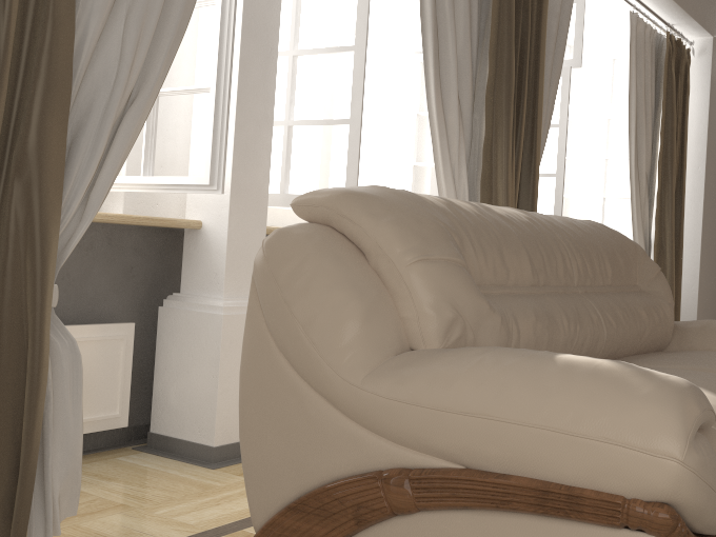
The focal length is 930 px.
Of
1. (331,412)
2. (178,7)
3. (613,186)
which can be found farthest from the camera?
(613,186)

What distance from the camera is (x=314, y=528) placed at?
194 cm

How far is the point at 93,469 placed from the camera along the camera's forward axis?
2961 mm

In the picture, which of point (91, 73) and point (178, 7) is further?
point (178, 7)

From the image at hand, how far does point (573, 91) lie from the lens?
22.0 ft

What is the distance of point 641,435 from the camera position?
157 centimetres

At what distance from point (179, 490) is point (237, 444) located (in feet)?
1.40

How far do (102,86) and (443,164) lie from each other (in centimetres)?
167

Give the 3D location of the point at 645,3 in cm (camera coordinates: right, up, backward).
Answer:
(172, 158, -548)

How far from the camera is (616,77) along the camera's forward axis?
654 cm

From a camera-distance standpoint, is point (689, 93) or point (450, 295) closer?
point (450, 295)

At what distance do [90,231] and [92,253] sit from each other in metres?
0.08

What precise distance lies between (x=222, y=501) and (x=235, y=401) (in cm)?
53

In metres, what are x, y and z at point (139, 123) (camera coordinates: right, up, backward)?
(-0.54, 0.36, -2.32)

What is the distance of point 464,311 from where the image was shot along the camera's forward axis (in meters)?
2.03

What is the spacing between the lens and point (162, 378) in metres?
3.24

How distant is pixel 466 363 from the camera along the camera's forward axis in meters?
1.81

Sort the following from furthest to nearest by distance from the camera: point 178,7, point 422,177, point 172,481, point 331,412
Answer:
point 422,177
point 172,481
point 178,7
point 331,412

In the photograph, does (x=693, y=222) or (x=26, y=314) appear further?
(x=693, y=222)

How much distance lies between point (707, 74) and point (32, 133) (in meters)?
5.27

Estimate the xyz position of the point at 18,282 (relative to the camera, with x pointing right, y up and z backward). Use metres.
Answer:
(-0.73, -0.03, -2.03)

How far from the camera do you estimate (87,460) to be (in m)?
3.06

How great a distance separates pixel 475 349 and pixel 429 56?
1876 millimetres
